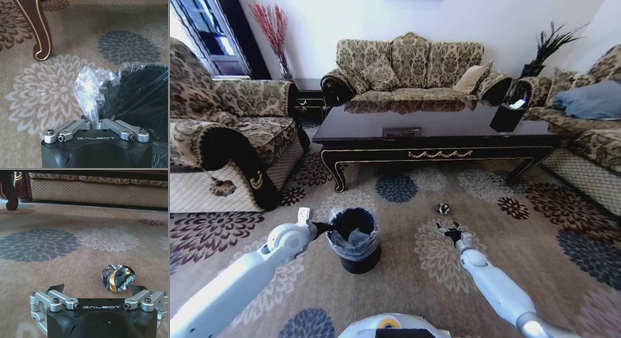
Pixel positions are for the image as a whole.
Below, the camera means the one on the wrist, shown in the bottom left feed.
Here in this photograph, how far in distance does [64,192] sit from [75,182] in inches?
6.47

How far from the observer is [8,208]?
1.218 m

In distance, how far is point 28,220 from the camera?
96.3 centimetres

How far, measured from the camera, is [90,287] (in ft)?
1.255

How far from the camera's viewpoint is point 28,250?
0.567m

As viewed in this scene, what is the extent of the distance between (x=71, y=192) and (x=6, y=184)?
0.654 m

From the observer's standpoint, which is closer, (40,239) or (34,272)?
(34,272)

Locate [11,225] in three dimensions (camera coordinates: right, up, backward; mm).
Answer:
(-441, 177, -856)

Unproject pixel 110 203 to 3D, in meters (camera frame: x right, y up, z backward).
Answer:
(0.313, 0.590, -1.586)

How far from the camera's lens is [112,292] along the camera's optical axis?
1.203 feet

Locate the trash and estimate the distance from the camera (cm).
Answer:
(117, 278), 36.7 cm

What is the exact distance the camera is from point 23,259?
1.660 ft

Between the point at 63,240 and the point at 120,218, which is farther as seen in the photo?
the point at 120,218

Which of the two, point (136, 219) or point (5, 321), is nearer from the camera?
point (5, 321)

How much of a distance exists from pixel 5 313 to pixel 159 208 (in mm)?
1830

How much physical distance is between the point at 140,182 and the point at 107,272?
1445 mm

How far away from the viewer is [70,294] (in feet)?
1.177

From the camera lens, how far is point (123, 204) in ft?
5.168
